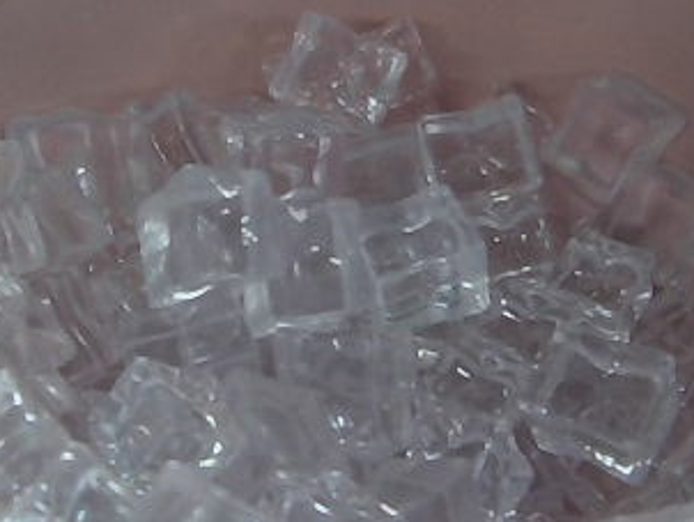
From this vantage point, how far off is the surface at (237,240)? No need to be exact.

Approx. 21 cm

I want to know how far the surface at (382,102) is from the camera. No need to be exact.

Approx. 26 cm

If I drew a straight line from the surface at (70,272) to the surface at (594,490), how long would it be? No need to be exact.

Approx. 11 cm

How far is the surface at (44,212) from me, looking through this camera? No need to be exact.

Approx. 21 cm

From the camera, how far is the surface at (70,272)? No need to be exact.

Approx. 21 cm

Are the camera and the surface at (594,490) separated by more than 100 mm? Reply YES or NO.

YES

